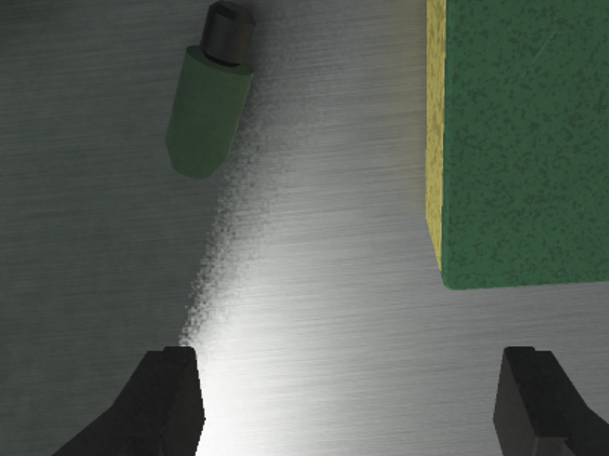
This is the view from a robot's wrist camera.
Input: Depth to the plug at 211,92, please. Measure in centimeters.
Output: Maybe 15.7 centimeters.
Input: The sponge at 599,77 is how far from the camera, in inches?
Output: That's 5.1 inches.
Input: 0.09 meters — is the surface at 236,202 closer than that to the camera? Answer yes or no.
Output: no
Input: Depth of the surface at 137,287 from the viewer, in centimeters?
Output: About 21.0 centimeters from the camera.
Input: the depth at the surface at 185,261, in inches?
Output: Estimated at 8.0 inches.
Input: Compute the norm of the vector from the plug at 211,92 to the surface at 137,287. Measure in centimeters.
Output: Straight line: 8.4 centimeters.
